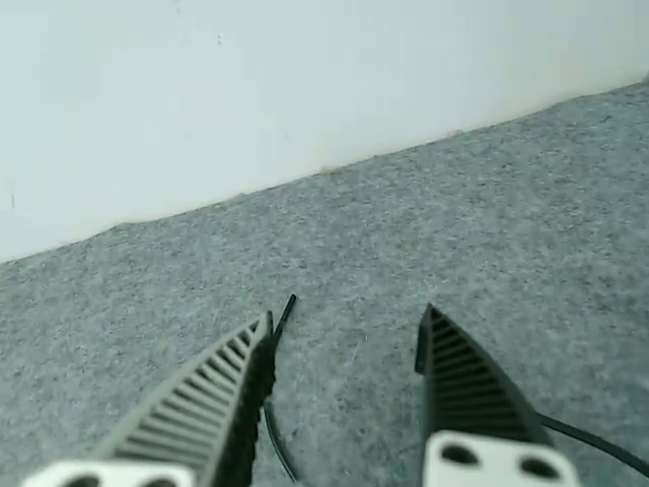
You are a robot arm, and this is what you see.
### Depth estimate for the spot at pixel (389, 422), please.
236 mm

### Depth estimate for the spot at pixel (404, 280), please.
302 mm

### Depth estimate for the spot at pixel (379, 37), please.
347 mm

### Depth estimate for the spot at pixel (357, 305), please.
294 mm

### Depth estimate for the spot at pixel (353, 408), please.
245 mm

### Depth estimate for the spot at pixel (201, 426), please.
85 mm

